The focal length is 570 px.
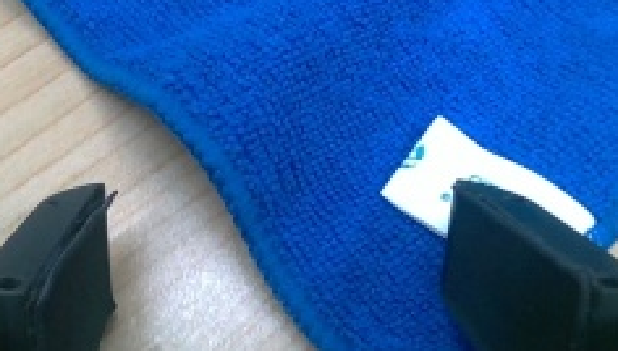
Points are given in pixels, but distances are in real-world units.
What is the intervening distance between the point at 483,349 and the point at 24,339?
0.063 meters

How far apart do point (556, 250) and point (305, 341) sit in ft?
0.157

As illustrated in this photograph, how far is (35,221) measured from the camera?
76 mm

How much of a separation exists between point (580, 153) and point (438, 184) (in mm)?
26

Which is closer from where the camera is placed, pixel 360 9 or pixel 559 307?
pixel 559 307

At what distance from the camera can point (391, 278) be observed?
9.6cm

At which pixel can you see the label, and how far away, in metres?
(436,171), 0.105 metres

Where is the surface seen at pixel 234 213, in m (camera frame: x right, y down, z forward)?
(-0.013, 0.006, 0.096)

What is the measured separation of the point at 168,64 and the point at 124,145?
0.026m

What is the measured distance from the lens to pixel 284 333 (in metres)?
0.104

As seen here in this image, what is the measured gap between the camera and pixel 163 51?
104mm

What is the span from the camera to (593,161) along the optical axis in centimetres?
10.8

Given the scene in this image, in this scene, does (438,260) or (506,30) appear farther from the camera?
(506,30)

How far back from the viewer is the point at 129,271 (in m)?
0.106

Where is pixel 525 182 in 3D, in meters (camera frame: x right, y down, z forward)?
(0.036, 0.001, 0.104)

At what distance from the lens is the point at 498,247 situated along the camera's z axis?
8.3 cm

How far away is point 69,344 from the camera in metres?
0.070

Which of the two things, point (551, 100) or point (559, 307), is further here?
point (551, 100)
